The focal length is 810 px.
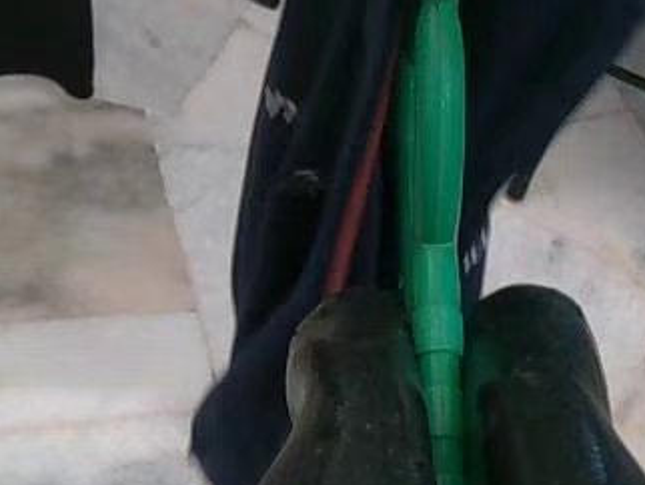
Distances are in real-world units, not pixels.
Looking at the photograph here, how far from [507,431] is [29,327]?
88.0 centimetres

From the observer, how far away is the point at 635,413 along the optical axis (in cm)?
86.5

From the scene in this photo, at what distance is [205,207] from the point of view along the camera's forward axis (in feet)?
3.192

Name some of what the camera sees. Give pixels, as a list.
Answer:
- hanger (433, 127)

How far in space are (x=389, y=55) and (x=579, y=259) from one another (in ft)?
3.031

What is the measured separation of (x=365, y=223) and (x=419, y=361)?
0.101ft

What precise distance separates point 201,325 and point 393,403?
0.839 m

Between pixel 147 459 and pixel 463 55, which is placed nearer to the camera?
pixel 463 55

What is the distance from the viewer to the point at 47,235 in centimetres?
93.7

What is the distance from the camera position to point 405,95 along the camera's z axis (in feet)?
0.332

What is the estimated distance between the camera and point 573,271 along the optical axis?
0.963 m

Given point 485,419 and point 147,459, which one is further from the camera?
point 147,459

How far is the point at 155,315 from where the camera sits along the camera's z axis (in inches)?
35.29

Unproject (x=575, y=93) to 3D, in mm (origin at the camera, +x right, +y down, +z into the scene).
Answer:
(34, -20, 108)

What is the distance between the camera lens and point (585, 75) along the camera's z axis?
0.347ft

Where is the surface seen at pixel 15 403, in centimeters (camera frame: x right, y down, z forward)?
(-31.8, 16.8, 83.2)

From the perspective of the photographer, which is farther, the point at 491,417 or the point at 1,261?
the point at 1,261

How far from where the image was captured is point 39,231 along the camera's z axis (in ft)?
3.081
